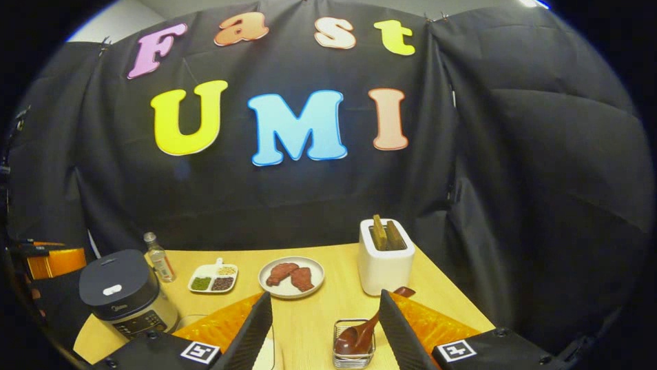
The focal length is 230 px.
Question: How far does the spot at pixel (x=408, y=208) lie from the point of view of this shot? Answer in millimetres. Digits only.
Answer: 942

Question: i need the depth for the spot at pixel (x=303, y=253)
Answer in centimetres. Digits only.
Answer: 74

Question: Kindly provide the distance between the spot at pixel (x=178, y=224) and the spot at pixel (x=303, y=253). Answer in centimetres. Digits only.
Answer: 53

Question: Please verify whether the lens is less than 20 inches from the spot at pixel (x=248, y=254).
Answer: No.

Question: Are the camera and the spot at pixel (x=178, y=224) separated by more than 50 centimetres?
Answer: Yes.

